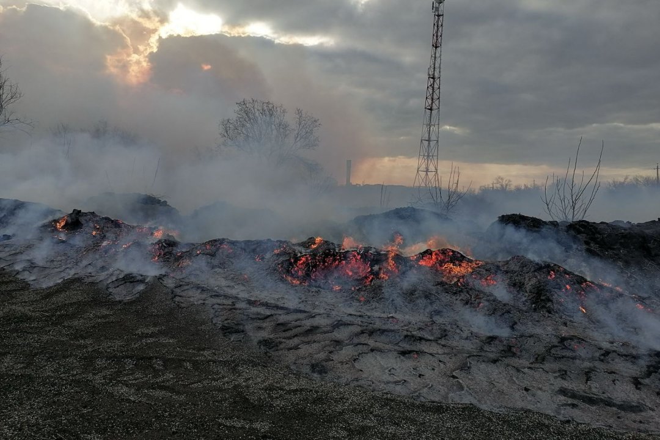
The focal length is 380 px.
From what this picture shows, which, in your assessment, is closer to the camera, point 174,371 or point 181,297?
point 174,371

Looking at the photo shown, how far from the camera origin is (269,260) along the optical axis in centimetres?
982

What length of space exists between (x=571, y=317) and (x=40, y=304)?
1051 cm

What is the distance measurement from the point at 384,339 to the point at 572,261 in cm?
709

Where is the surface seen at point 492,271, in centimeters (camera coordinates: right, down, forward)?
(377, 119, 880)

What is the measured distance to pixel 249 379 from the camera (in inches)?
192

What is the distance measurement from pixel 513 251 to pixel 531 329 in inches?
206

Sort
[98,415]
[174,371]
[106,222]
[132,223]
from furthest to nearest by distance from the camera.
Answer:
[132,223], [106,222], [174,371], [98,415]

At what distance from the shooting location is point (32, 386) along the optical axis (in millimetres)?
4492

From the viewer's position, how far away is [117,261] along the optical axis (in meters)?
10.2

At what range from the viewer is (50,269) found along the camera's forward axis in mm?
9742

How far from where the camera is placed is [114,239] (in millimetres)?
11797

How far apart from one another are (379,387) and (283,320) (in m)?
2.63

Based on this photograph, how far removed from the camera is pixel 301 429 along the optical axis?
3889 mm

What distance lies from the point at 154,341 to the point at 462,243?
10142 mm

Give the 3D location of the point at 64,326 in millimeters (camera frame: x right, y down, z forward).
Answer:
(-4552, 1818, 6484)

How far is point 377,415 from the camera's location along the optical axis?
420 centimetres

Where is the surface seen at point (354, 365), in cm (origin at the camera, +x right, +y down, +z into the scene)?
(35, 210, 545)

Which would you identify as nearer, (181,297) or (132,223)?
(181,297)

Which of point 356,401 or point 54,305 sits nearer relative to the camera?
point 356,401

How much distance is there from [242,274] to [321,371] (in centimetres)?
480

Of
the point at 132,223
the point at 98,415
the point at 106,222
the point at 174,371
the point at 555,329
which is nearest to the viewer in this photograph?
the point at 98,415

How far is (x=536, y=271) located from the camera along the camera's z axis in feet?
27.9
